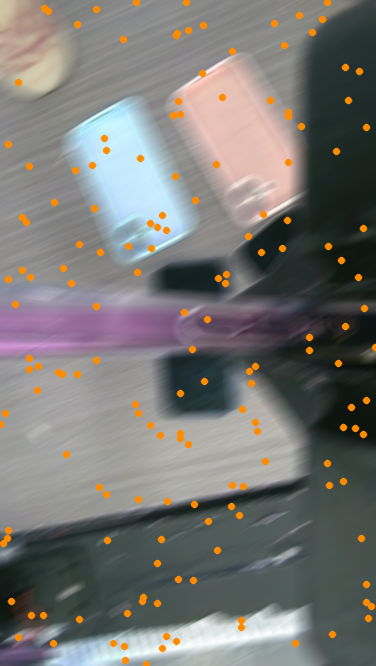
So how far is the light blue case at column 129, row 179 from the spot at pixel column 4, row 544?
0.406 m

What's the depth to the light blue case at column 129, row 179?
0.375 m

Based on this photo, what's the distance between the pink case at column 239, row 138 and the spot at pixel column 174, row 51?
0.114 m

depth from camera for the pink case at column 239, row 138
0.354 m

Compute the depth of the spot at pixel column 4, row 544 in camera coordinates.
0.416 m

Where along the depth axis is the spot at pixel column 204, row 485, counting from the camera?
0.373 m

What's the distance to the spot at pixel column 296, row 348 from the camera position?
0.092 m

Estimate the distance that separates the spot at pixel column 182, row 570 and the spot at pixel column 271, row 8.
0.549 m

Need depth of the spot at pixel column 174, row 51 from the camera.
0.366 m

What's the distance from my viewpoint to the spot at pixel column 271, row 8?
0.348 m

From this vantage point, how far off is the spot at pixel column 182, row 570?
0.378 m

